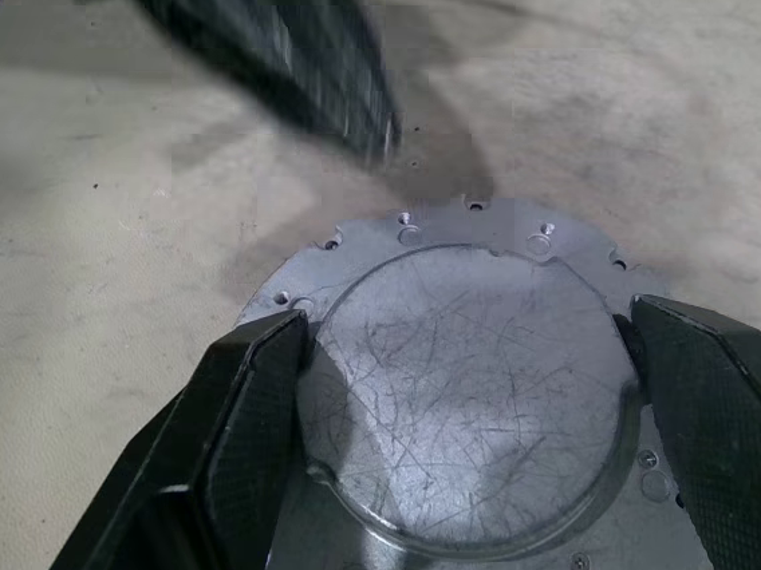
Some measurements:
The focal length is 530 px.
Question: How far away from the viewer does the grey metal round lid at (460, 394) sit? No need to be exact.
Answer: 4 inches

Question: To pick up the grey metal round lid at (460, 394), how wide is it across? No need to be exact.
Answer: 2 inches

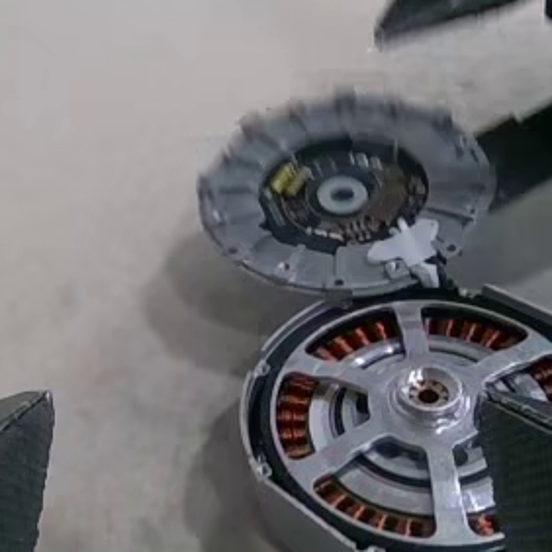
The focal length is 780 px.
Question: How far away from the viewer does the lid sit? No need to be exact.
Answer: 9 inches

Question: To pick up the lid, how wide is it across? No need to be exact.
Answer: 3 inches

